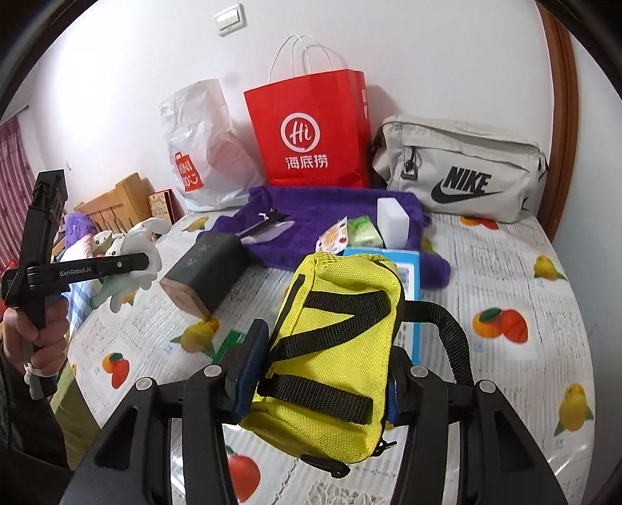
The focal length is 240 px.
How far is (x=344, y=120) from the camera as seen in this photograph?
378mm

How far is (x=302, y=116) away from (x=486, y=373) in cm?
49.5

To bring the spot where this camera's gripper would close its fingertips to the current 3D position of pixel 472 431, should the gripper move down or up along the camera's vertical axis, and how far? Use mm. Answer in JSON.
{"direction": "down", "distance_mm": 18}

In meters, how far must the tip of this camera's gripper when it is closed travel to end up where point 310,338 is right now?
0.027

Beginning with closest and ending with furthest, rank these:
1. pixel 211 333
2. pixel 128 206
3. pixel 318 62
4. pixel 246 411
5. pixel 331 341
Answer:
1. pixel 246 411
2. pixel 331 341
3. pixel 211 333
4. pixel 318 62
5. pixel 128 206

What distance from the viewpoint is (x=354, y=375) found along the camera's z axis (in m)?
0.087

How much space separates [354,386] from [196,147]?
20.92 inches

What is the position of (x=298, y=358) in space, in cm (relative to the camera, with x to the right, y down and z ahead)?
(-0.8, 4.1, 9.8)

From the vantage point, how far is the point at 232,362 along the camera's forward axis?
0.271ft

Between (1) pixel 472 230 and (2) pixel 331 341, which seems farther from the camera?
(1) pixel 472 230

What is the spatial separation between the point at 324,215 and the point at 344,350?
381 mm

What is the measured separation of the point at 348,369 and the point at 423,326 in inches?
7.64

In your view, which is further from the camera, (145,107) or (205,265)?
(145,107)

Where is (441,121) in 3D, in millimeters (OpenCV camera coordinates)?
(229, -262, 337)

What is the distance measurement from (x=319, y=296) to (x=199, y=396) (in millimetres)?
74

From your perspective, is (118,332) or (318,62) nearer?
(118,332)

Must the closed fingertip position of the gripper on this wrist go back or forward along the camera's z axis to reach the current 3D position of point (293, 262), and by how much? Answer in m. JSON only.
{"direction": "forward", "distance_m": 0.207}

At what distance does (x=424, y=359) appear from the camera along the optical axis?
21.7cm

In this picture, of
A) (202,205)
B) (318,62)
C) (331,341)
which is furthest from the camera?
(202,205)

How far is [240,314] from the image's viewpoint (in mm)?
305

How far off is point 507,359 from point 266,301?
0.312 meters

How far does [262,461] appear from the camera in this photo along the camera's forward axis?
16.1 centimetres

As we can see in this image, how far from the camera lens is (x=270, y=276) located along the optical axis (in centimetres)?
35.3

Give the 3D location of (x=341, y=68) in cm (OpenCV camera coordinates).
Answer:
(5.6, -43.6, 40.1)

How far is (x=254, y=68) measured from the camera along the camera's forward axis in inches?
17.42

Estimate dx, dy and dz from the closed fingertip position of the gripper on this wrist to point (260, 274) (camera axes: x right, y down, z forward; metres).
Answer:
(-0.086, -0.021, 0.229)

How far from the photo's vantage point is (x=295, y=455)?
0.264 feet
